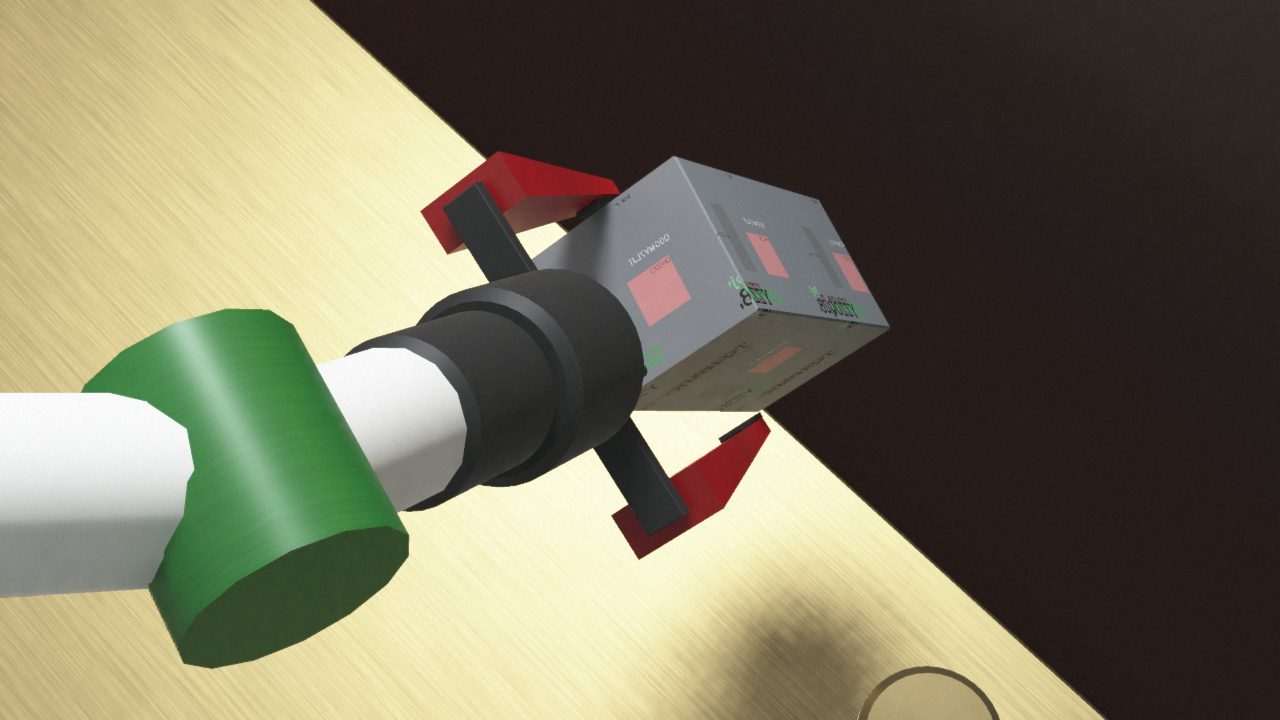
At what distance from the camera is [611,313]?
0.518 metres

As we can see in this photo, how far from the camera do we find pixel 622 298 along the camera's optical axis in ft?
2.074

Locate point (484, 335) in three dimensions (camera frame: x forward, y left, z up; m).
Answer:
(0.463, 0.043, 0.007)

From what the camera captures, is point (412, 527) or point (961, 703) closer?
point (961, 703)

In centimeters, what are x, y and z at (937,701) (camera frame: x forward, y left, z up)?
(75.8, -13.4, -15.4)

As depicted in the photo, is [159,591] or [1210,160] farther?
[1210,160]

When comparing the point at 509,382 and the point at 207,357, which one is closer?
the point at 207,357

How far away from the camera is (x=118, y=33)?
1.070m

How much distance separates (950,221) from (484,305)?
0.631m

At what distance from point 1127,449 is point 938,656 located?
0.947 feet

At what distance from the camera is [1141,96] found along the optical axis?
0.813m

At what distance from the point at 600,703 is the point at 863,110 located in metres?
0.406

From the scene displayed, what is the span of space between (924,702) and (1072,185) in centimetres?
31.7

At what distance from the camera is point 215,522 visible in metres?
0.348

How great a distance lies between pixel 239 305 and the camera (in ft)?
3.250

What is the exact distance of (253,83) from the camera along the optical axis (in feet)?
3.443

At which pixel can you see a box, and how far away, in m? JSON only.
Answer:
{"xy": [723, 286], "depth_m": 0.612}

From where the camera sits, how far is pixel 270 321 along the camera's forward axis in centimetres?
38.0
